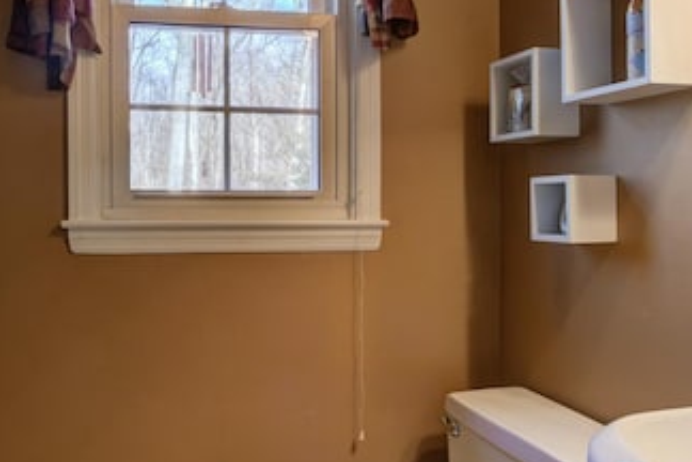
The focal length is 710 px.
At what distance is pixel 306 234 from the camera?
173cm

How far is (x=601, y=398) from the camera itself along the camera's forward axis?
1.48m

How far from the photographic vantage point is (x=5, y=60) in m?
1.56

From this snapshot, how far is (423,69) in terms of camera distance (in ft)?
5.86

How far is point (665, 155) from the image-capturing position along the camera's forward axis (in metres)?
1.28

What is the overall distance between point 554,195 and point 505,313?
0.43 m

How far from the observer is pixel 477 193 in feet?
6.05

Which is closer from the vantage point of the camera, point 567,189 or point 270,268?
point 567,189

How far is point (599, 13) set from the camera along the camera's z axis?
1.40 m

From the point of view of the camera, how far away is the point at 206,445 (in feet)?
5.69

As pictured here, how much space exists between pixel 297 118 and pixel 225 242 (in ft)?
1.17

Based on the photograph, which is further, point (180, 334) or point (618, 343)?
point (180, 334)

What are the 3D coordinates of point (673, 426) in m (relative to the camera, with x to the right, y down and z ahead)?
(0.42, 0.25, 0.95)

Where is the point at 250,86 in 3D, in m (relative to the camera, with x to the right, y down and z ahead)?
(-0.24, -0.36, 1.72)

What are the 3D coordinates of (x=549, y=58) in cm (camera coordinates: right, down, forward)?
(44, -37, 150)

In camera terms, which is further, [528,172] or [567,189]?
[528,172]

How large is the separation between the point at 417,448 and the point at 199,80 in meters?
1.07

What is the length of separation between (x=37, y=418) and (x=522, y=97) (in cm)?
133

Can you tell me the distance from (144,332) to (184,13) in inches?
30.2

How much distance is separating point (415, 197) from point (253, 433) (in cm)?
70

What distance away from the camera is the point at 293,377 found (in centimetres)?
177
